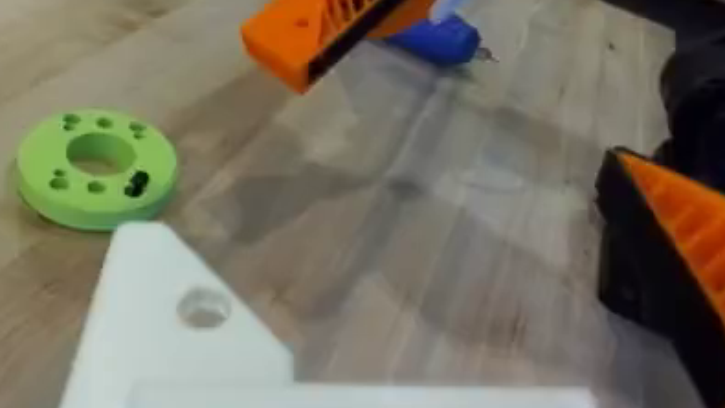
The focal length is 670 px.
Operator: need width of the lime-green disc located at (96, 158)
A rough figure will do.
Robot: 8 centimetres
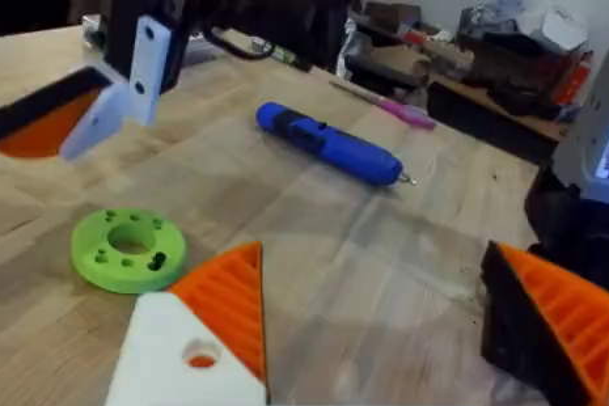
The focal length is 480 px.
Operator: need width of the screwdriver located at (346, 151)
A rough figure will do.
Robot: 5 centimetres
